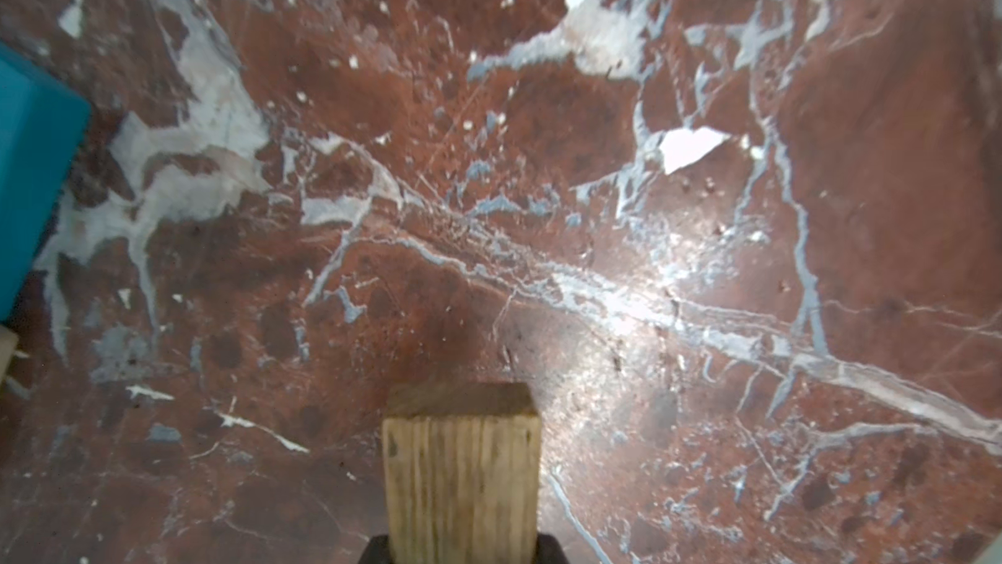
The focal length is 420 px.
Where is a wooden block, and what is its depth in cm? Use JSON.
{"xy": [461, 436], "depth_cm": 7.5}
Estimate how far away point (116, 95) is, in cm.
10.0
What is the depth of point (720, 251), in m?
0.110
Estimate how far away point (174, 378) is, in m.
0.115
